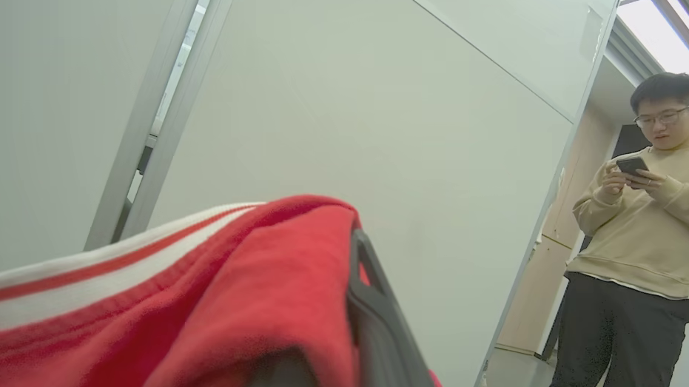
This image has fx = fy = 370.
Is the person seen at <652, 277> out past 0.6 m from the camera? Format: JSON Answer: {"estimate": true}
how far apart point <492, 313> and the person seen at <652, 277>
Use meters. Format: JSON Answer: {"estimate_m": 0.589}
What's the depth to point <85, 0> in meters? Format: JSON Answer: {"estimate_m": 0.561}
